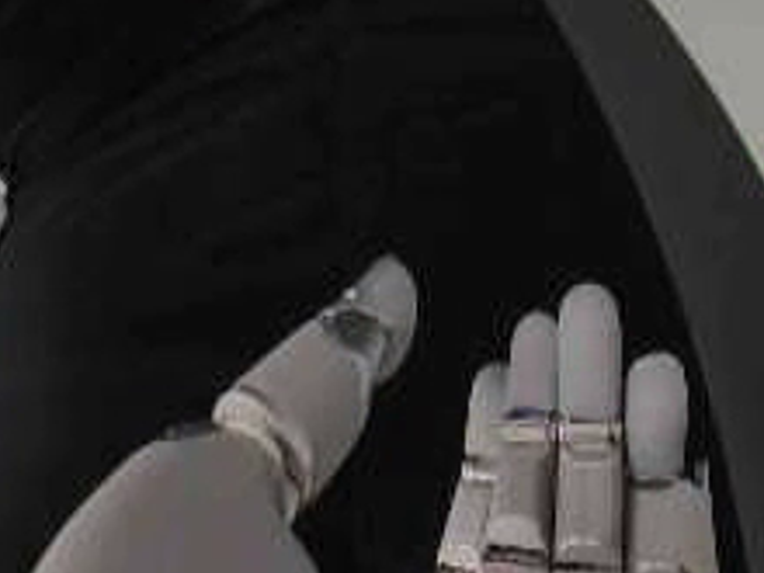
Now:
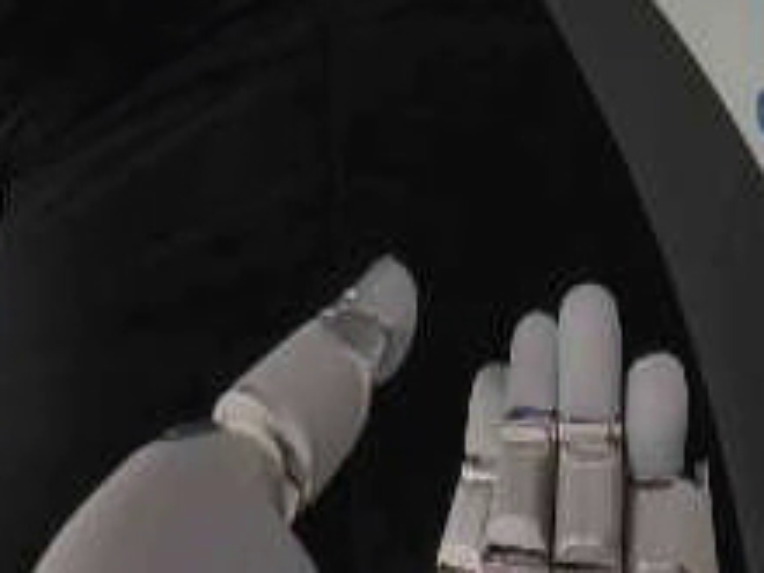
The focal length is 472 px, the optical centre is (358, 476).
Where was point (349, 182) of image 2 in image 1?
[357, 196]
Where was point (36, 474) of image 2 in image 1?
[40, 480]
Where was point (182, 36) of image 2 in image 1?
[192, 44]
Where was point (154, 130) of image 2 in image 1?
[163, 138]
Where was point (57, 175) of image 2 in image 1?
[65, 180]
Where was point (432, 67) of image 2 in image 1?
[442, 81]
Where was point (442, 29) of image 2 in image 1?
[452, 42]
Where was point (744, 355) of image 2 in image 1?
[755, 390]
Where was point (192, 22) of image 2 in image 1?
[202, 30]
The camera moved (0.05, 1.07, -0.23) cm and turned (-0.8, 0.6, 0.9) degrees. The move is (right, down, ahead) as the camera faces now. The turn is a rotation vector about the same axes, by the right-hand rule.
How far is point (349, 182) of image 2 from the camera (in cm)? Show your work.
In image 1: (357, 196)
Lens distortion: too large to triangulate
Depth by eye ≈ 76.9 cm
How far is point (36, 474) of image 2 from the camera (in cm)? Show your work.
In image 1: (40, 480)
Lens distortion: too large to triangulate
Depth by eye ≈ 85.8 cm
